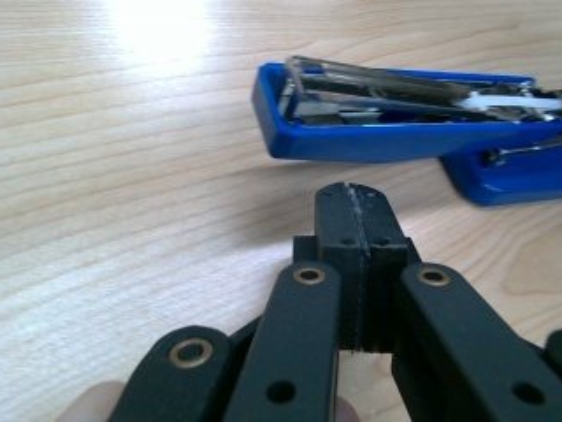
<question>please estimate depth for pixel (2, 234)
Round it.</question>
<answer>About 10 centimetres.</answer>
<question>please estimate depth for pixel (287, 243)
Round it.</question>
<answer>About 11 centimetres.</answer>
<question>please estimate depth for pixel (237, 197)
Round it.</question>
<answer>About 12 centimetres.</answer>
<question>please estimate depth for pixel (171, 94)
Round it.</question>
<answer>About 13 centimetres.</answer>
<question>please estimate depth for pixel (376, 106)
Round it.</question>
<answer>About 10 centimetres.</answer>
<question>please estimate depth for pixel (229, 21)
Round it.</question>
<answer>About 16 centimetres.</answer>
